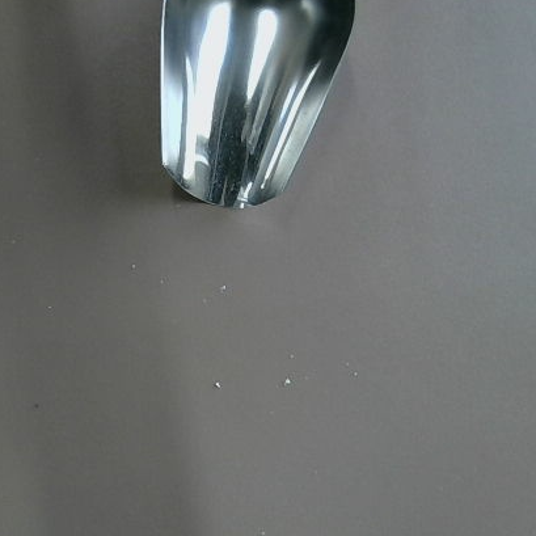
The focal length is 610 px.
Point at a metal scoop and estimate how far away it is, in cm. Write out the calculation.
Pixel: (256, 32)
Opposite edges: (161, 83), (329, 83)
Size in pixels = 329 - 161 = 168 px
Actual size: about 8.6 cm
Depth = focal length * actual size / size in pixels = 610 * 8.6 / 168 = 31.2 cm
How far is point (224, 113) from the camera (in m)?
0.324
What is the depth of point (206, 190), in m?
0.332
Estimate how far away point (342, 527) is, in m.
0.339
